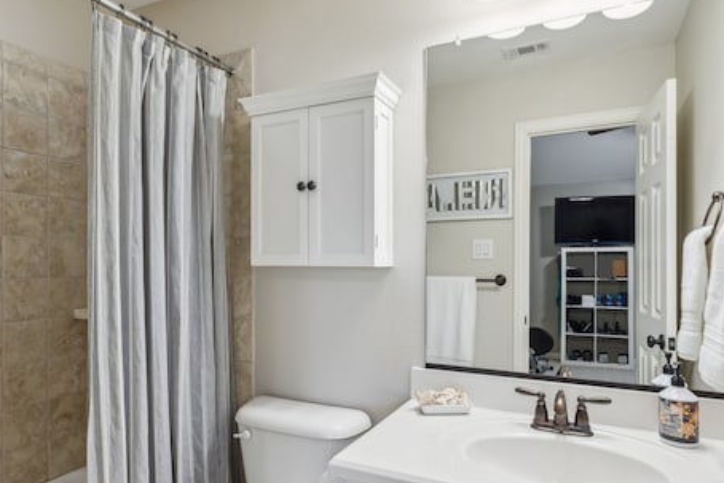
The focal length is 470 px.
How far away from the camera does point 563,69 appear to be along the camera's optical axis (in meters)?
1.40

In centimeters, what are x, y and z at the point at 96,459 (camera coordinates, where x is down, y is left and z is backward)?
(58, 71, -119)

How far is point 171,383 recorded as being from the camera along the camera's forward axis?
1444 millimetres

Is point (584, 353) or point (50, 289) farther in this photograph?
point (50, 289)

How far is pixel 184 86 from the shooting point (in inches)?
61.5

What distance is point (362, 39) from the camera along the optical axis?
1677 millimetres

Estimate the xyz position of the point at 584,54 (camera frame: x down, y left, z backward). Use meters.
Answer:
(-0.52, -0.62, -1.38)

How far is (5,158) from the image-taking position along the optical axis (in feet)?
5.61

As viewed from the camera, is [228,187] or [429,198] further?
[228,187]

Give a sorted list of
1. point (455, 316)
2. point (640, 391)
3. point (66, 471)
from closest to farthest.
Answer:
point (640, 391)
point (455, 316)
point (66, 471)

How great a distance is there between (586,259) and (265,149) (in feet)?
3.57

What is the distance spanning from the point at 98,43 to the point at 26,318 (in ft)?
3.58

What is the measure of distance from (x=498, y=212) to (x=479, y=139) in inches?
9.3

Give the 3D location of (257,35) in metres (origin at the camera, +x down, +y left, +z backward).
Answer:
(-0.79, 0.41, -1.87)

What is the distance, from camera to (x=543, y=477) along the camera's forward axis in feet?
3.75

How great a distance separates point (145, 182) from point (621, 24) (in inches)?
55.7

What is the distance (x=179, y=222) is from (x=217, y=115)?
0.46 m

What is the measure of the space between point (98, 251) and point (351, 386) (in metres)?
0.91

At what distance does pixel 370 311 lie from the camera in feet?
5.27

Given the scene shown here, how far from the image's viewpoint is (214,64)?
1.76 metres

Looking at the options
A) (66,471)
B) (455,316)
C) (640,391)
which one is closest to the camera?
(640,391)

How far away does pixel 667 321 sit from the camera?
1.24 m

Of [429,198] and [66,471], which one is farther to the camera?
[66,471]
